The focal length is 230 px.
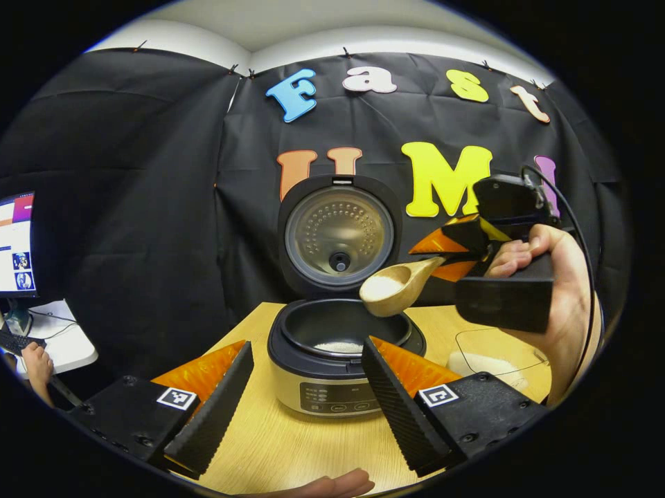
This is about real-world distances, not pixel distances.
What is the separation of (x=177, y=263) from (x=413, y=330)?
0.774 meters

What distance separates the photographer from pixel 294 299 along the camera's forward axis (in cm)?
79.7

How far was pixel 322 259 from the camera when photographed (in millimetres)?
402

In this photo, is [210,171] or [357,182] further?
[210,171]

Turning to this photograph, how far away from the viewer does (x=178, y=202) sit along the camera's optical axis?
0.640 meters

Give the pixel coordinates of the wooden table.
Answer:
(277,443)

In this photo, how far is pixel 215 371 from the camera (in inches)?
3.43

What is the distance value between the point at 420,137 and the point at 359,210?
49.9 cm

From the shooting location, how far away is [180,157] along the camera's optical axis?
617 millimetres

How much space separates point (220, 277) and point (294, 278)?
21.60 inches

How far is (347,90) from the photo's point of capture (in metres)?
0.667

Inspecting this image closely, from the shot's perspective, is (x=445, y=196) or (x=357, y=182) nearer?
(x=357, y=182)

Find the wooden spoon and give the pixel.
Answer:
(398,283)

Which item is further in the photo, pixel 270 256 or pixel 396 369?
pixel 270 256

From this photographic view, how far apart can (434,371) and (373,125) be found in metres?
0.816

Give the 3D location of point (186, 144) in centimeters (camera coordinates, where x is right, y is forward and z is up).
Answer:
(-55.7, 62.6, 47.5)

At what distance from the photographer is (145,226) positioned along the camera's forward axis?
21.40 inches

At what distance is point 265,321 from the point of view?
0.576 metres

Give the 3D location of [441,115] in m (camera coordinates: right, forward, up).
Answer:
(0.407, 0.575, 0.540)

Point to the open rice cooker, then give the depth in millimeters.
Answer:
(339, 339), 371 millimeters
